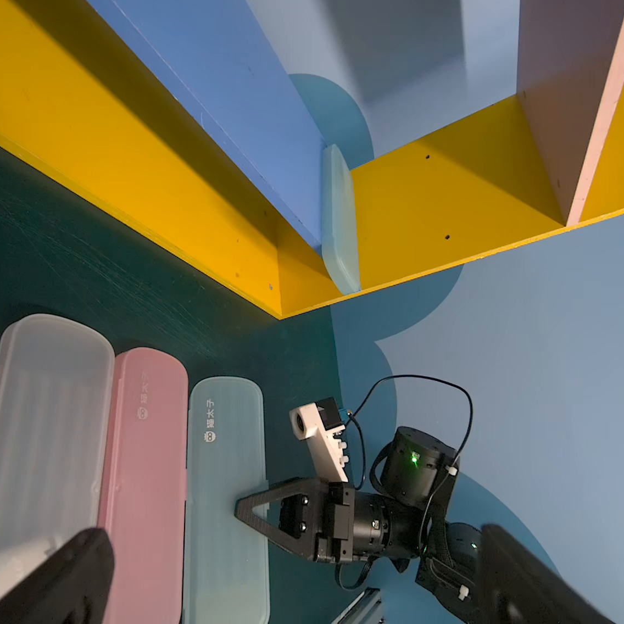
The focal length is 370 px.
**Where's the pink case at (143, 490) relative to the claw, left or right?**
left

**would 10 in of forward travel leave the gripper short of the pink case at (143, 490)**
No

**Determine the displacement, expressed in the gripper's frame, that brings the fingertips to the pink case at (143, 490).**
4.8 in left, then 6.1 in down, then 5.7 in forward

